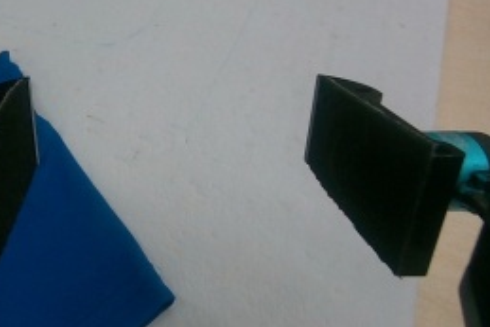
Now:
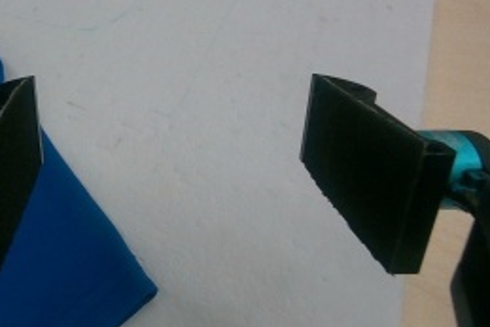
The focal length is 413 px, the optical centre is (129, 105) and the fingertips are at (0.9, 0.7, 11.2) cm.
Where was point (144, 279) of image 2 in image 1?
[161, 288]
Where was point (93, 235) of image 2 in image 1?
[112, 244]
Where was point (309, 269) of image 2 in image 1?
[322, 280]
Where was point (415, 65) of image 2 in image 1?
[427, 81]
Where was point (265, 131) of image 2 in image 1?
[279, 145]
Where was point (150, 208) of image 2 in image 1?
[167, 219]
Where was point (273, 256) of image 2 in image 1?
[287, 267]
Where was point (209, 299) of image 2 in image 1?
[224, 308]
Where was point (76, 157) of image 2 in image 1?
[95, 169]
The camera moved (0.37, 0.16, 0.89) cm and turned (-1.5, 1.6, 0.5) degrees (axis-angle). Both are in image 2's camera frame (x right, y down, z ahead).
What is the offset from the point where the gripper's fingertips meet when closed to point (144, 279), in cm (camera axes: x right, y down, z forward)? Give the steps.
Same point in image 1: (161, 288)
Lens distortion: small
With the camera's turn undone = (161, 288) rotated by (1.5, -1.6, -0.5) degrees = (151, 275)
Disparity in x = 151 - 144 = 7 px, too small to triangulate
Depth by eye ~ 17.4 cm
Right of the camera = (x - centre x) * depth / focal length = (144 - 129) * 17.4 / 413 = 0.6 cm
Down from the camera = (y - centre y) * depth / focal length = (279 - 105) * 17.4 / 413 = 7.3 cm
From the fingertips = (right, down, depth) - fingertips = (0.6, 7.3, 17.4) - (0.9, 0.7, 11.2) = (-0.3, 6.6, 6.2) cm
Would the fingertips close on that exact spot? no
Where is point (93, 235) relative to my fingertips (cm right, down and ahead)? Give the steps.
Same point in image 1: (112, 244)
Lens distortion: small
With the camera's turn undone = (112, 244) rotated by (1.5, -1.6, -0.5) degrees = (102, 232)
Disparity in x = 102 - 93 = 9 px, too small to triangulate
Depth by eye ~ 19.1 cm
Right of the camera = (x - centre x) * depth / focal length = (93 - 129) * 19.1 / 413 = -1.7 cm
Down from the camera = (y - centre y) * depth / focal length = (235 - 105) * 19.1 / 413 = 6.0 cm
From the fingertips = (right, down, depth) - fingertips = (-1.7, 6.0, 19.1) - (0.9, 0.7, 11.2) = (-2.6, 5.3, 7.9) cm
Would the fingertips close on that exact spot? no
